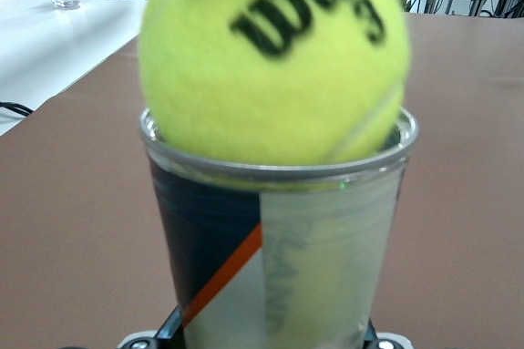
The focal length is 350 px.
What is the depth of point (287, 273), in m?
0.085
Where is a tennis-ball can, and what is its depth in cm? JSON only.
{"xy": [278, 246], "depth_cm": 8.1}
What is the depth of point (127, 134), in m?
0.499
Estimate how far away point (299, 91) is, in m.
0.075
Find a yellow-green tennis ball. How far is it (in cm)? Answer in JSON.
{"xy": [272, 66], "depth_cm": 7.4}
